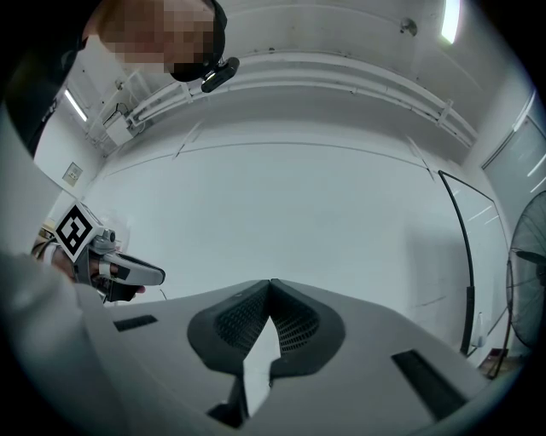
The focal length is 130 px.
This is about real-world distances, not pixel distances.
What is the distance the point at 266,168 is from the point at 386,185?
0.84 m

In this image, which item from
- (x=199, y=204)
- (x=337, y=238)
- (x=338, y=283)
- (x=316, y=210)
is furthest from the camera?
(x=199, y=204)

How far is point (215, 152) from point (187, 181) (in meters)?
0.36

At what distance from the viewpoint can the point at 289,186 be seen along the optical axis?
0.76 metres

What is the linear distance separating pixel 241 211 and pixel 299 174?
427 mm

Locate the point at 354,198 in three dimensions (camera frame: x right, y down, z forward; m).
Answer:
(0.472, -0.098, 0.675)

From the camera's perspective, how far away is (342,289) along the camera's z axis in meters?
0.48

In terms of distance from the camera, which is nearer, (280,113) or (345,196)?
(345,196)

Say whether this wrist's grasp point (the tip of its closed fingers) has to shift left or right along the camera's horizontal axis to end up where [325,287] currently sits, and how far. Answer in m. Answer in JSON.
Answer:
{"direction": "right", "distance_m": 0.232}

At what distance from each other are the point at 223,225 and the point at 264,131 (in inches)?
37.90

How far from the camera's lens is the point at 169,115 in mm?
1709

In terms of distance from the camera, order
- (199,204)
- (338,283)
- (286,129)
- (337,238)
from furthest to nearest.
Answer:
(286,129), (199,204), (337,238), (338,283)

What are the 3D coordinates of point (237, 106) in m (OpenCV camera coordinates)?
(-0.513, -1.573, 1.499)

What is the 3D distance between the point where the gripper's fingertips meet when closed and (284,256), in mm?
491

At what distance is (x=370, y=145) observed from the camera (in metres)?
0.91

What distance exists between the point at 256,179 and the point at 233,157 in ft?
1.07

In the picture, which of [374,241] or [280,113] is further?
[280,113]

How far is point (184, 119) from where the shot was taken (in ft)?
5.36

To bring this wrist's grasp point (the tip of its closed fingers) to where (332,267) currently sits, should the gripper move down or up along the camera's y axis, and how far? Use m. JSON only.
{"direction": "down", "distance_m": 0.182}

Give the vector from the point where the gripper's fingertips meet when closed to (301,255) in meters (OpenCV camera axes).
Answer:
(0.137, 0.128, 0.464)

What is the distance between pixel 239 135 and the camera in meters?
1.10

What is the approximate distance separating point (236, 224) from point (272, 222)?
7.59 inches

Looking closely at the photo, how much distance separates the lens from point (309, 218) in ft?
2.13

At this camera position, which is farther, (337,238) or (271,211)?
(271,211)

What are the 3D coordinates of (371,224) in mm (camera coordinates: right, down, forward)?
(527, 47, 594)

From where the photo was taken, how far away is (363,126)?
3.615ft

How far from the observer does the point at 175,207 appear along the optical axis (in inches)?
30.50
